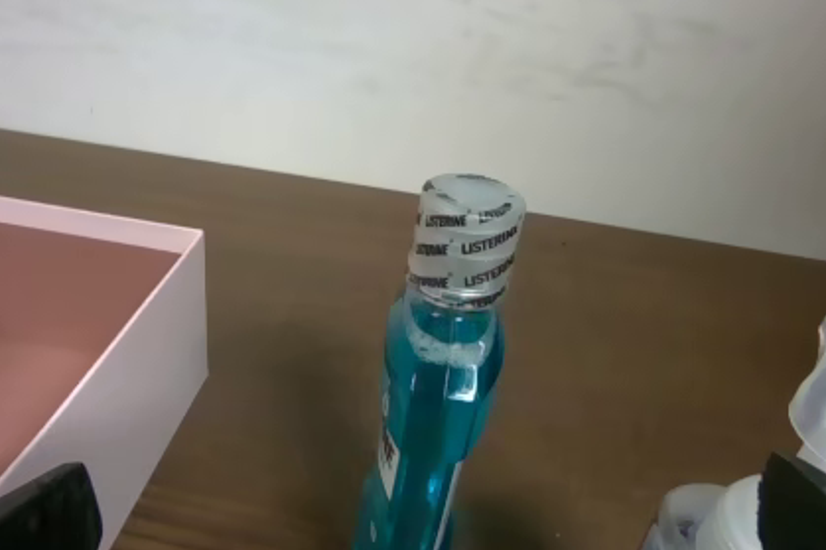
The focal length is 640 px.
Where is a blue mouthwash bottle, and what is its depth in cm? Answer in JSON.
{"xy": [442, 338], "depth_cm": 18.6}
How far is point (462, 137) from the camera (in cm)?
60.0
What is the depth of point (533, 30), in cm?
54.7
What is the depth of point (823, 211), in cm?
60.3
